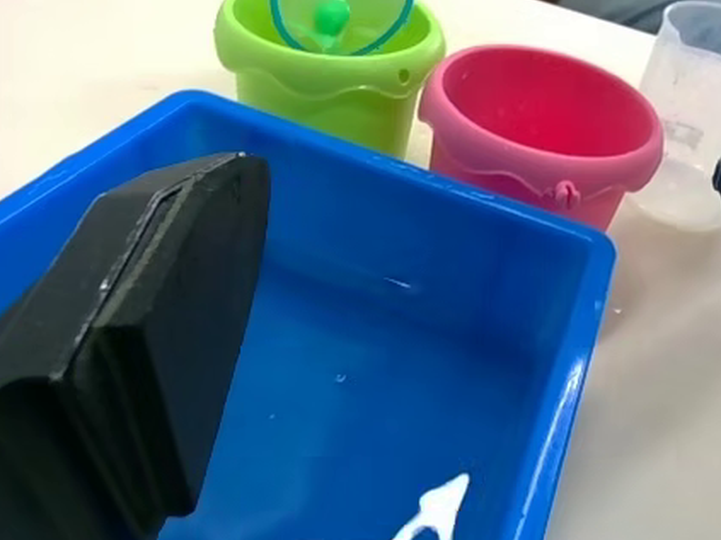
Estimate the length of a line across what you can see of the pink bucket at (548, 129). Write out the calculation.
Real span: about 11.2 cm
Opposite edges: (425, 87), (657, 167)
Span in pixels = sqrt((657 - 425)^2 + (167 - 87)^2) = 245 px
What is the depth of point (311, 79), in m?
0.314
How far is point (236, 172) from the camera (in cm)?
8.3
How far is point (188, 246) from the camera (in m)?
0.067
